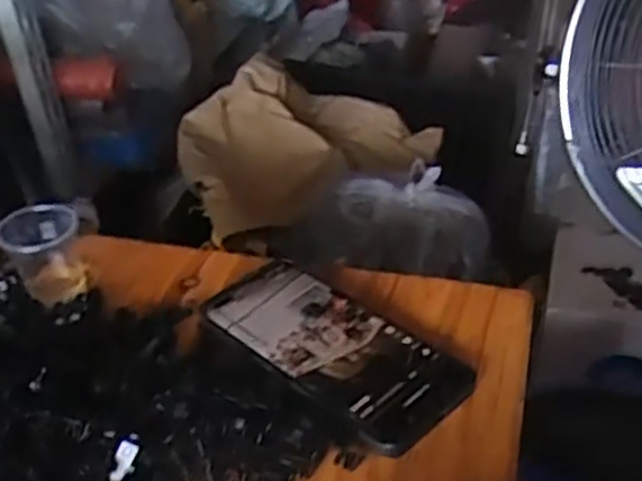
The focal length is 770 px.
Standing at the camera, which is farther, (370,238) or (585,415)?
(370,238)

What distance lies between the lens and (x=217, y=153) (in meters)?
1.058

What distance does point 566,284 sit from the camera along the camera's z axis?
87.5 cm

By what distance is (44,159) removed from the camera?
1.230 metres

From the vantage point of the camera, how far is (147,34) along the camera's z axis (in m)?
1.324

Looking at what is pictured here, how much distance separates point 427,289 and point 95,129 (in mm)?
904

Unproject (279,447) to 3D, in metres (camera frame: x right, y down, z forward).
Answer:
(-0.022, 0.107, 0.386)

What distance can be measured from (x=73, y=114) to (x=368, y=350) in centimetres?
93.6

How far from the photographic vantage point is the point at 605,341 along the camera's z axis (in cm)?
83.5

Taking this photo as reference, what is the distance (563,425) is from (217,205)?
495 millimetres

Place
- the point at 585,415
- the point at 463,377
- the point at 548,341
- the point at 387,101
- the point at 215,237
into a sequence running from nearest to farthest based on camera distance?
1. the point at 463,377
2. the point at 585,415
3. the point at 548,341
4. the point at 215,237
5. the point at 387,101

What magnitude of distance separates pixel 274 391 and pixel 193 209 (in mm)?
616

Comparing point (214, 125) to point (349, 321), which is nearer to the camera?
point (349, 321)

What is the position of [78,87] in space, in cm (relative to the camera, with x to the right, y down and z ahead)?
(-36.9, -22.7, 122.2)

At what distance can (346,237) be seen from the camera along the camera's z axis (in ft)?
2.871

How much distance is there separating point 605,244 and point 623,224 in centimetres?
4.1

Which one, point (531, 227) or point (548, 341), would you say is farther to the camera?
point (531, 227)

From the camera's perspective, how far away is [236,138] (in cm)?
115.6

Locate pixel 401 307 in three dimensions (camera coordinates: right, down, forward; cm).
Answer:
(5.2, 4.4, 49.1)

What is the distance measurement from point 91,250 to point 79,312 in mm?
80

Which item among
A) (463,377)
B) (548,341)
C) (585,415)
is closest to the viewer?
(463,377)

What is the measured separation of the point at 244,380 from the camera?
0.425 metres

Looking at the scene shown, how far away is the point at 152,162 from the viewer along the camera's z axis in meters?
1.354
